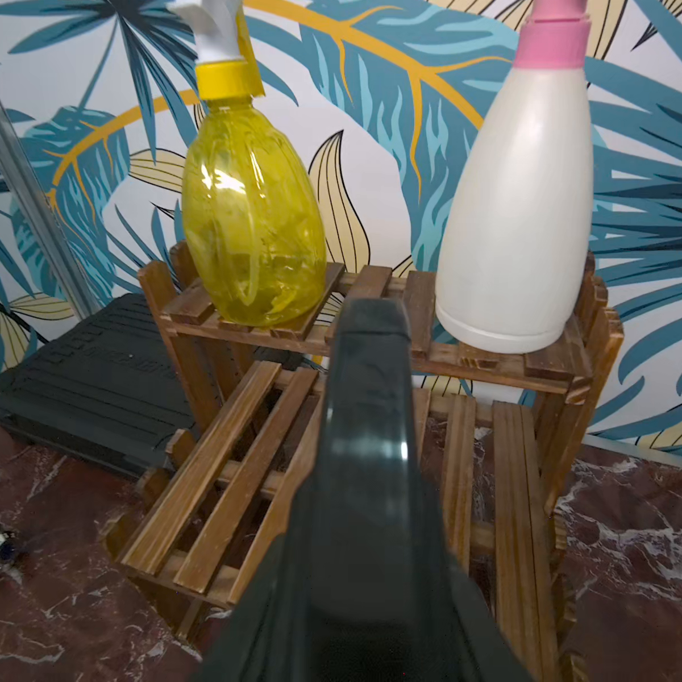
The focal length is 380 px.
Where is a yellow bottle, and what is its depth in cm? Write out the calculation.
Position in the image: (254, 233)
Endpoints: (183, 177), (289, 141)
Size in pixels = √((289 − 183)² + (177 − 141)²) = 112 px
Actual size ≈ 6.5 cm
Distance = focal length × actual size / size in pixels = 380 × 6.5 / 112 = 22.1 cm
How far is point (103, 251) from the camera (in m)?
0.70
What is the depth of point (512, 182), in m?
0.19
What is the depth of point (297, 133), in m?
0.47
